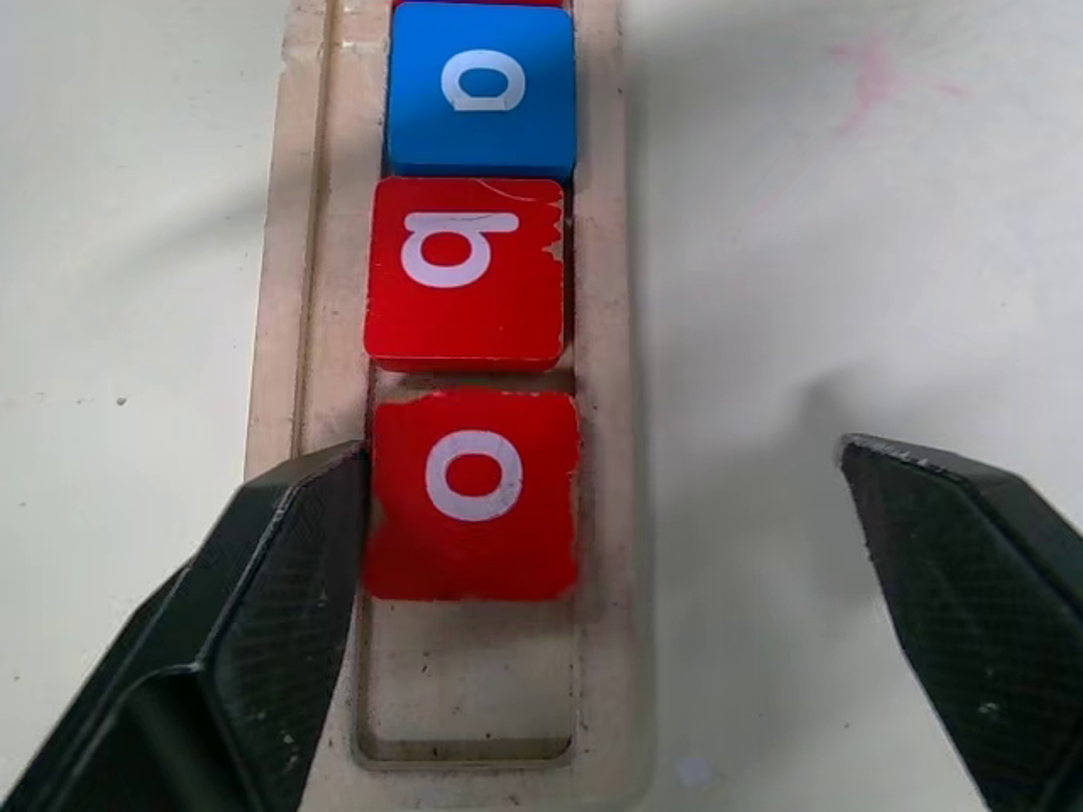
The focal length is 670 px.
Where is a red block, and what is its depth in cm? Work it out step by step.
Position in the image: (471, 464)
Edges: (469, 597), (472, 389)
Size in the image = √((472 − 469)² + (597 − 389)²) = 208 px
True size ≈ 3.1 cm
Distance from the camera = focal length × true size / size in the image = 670 × 3.1 / 208 = 10.0 cm
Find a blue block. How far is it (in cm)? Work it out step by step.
Position in the image: (483, 75)
Edges: (389, 87), (573, 94)
Size in the image = √((573 − 389)² + (94 − 87)²) = 184 px
True size ≈ 3.2 cm
Distance from the camera = focal length × true size / size in the image = 670 × 3.2 / 184 = 11.7 cm
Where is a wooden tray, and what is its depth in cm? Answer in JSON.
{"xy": [471, 706], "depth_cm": 10.3}
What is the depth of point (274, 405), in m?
0.11
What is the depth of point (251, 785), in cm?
6.3
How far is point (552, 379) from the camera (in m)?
0.12
